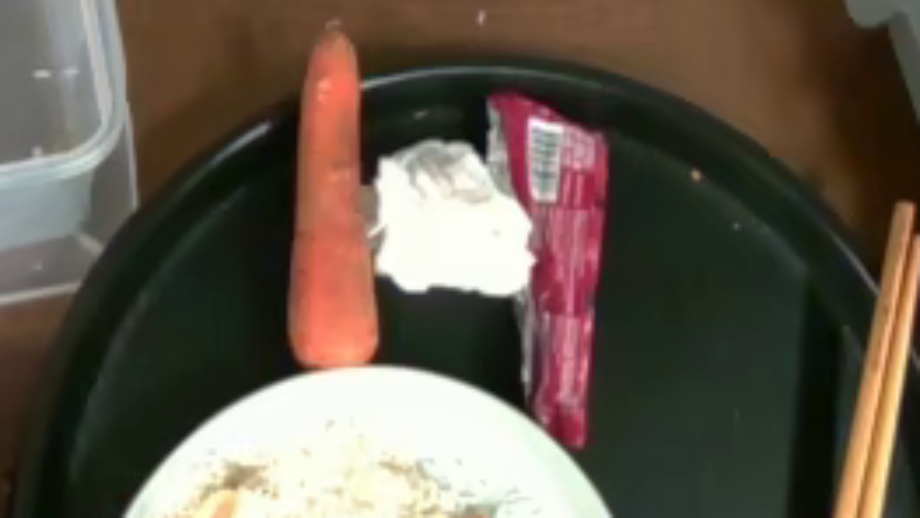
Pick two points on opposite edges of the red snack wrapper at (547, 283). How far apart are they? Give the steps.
Real span ≈ 12.6 cm
Opposite edges: (547, 110), (547, 428)
Span in the image = 428 − 110 = 318 px
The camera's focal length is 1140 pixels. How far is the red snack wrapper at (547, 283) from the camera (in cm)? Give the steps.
Depth = focal length × real span ÷ span in the image = 1140 × 12.6 ÷ 318 = 45.2 cm
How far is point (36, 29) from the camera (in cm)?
42.3
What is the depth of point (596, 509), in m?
0.401
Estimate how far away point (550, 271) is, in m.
0.434
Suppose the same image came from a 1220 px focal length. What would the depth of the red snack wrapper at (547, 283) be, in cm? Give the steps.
Depth = focal length × real span ÷ span in the image = 1220 × 12.6 ÷ 318 = 48.3 cm
